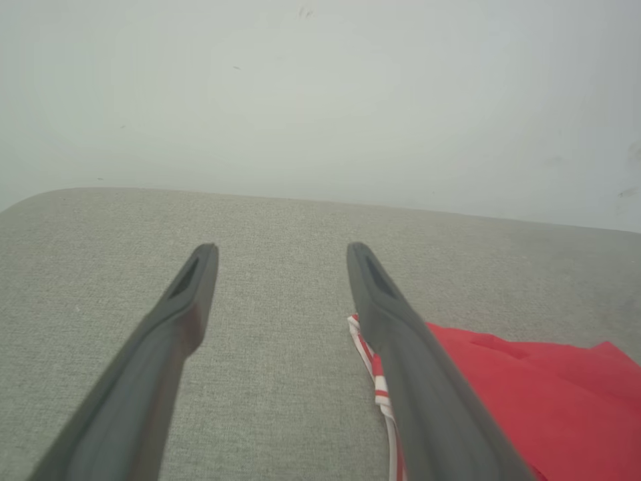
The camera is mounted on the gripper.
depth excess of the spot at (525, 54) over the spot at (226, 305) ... 28.7 centimetres
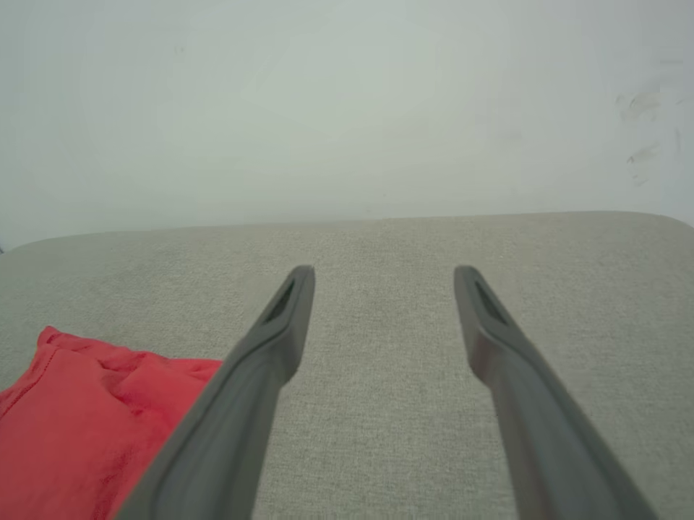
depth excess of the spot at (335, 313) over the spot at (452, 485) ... 13.6 centimetres
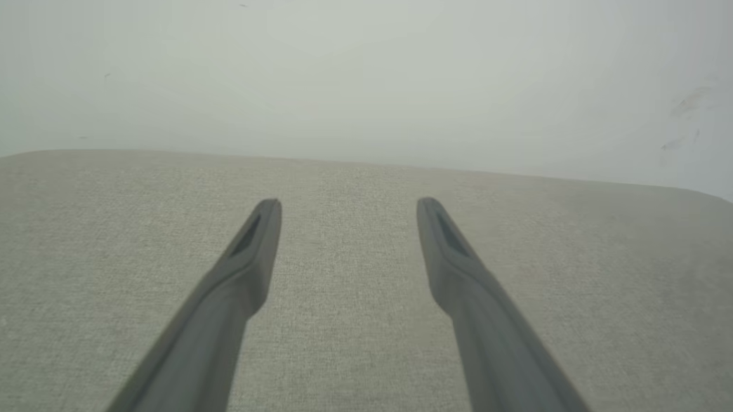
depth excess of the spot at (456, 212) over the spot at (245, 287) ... 29.4 centimetres
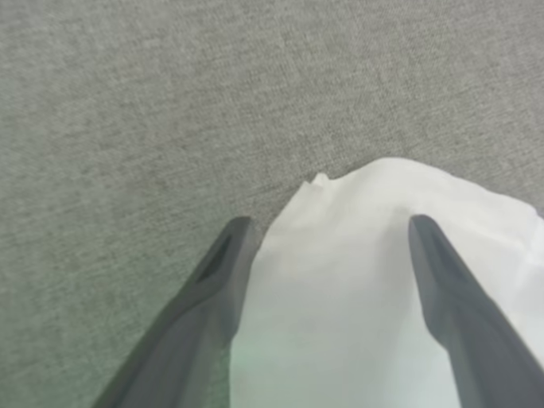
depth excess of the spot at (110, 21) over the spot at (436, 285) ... 5.5 centimetres
